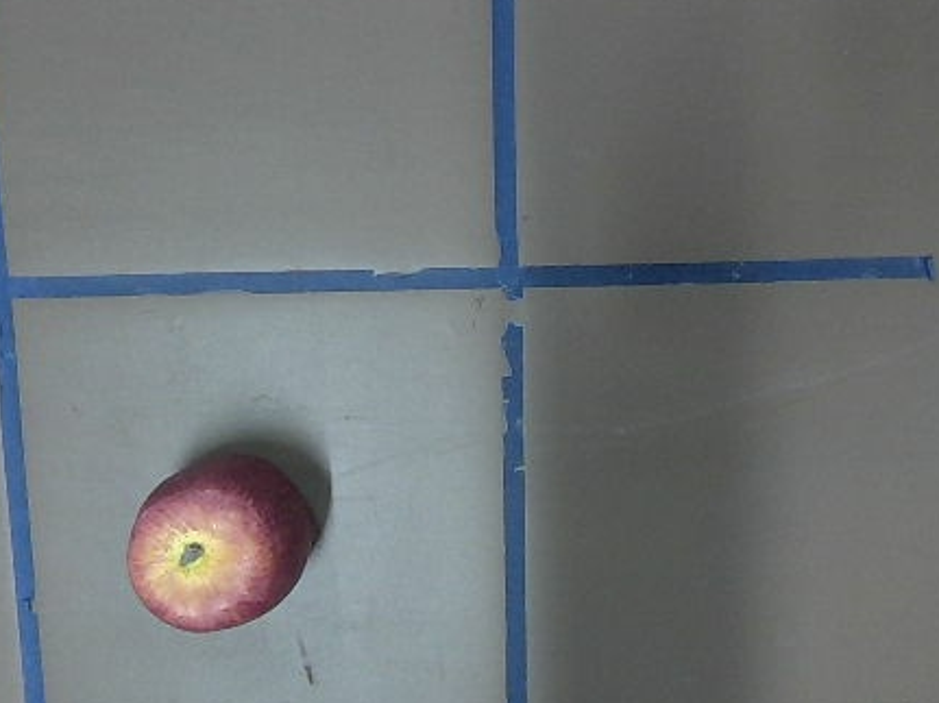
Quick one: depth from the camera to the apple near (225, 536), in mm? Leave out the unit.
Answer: 427
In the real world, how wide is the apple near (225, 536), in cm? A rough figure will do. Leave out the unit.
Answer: 8
